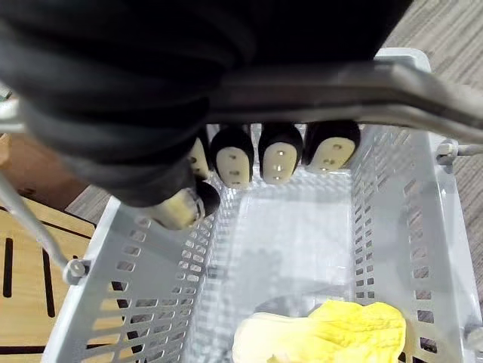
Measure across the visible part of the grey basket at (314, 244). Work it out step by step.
True size ≈ 26.1 cm
Edges: (90, 244), (467, 244)
Apparent size = 467 - 90 = 377 px
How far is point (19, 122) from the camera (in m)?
0.07
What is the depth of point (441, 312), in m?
0.14
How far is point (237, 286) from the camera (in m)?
0.35
